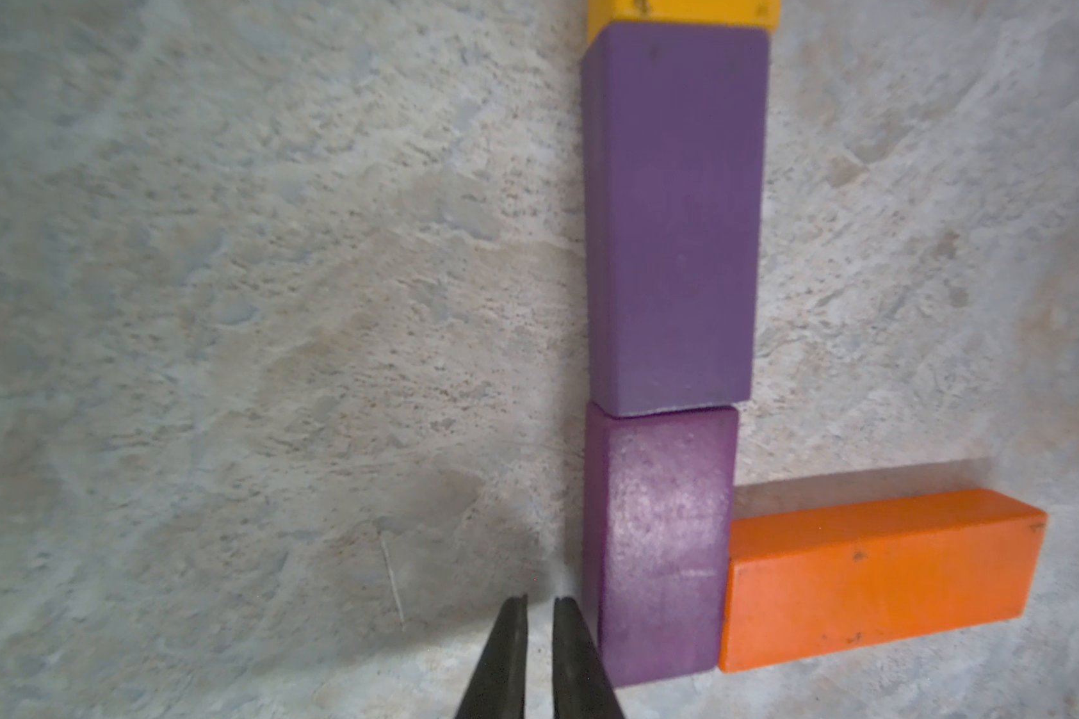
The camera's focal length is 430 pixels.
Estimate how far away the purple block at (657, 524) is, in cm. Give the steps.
True size: about 5.7 cm
Opposite edges: (652, 680), (662, 414)
Size in pixels = sqrt((662 - 652)^2 + (680 - 414)^2) = 266 px
Depth = focal length * true size / size in pixels = 430 * 5.7 / 266 = 9.2 cm
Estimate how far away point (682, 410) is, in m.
0.083
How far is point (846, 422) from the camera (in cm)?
10.6
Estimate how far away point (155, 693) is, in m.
0.087
